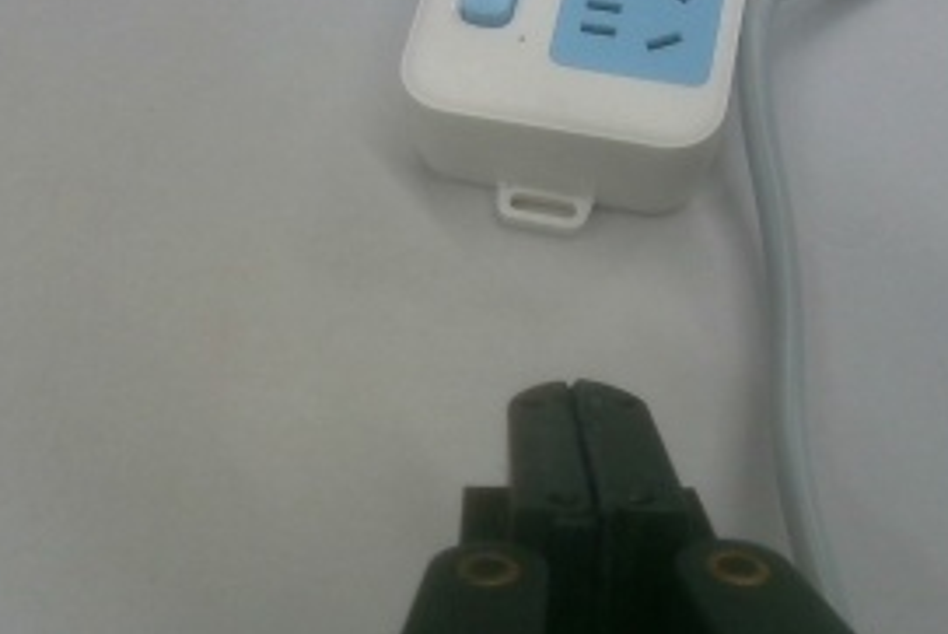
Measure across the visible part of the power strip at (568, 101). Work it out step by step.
Real size: about 6.6 cm
Edge pixels: (411, 101), (725, 101)
Apparent size = 725 - 411 = 314 px
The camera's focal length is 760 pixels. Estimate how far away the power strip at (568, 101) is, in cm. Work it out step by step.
Depth = focal length * real size / apparent size = 760 * 6.6 / 314 = 16.0 cm
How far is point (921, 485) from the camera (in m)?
0.163
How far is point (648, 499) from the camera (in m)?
0.083
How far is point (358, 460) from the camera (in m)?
0.169
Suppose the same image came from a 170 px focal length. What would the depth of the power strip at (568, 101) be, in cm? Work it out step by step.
Depth = focal length * real size / apparent size = 170 * 6.6 / 314 = 3.6 cm
